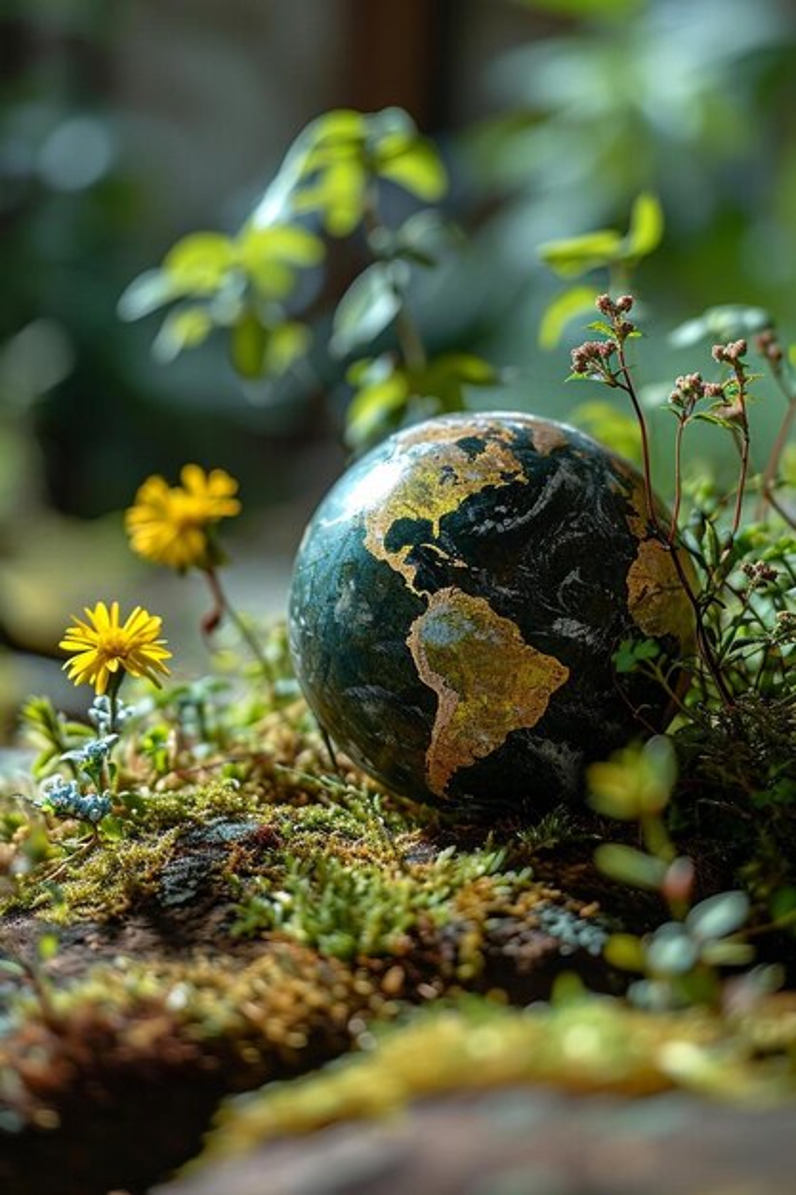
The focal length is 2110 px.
Find the depth of the spot at pixel (216, 978). Use centimetres.

37.4

In this image, which is closer: the small green plant at pixel (674, 879) or the green leaf at pixel (720, 325)?

small green plant

Distance of the yellow dandelion flower at pixel (182, 518) relative to the small green plant at pixel (674, 879), in centimetres?

18.7

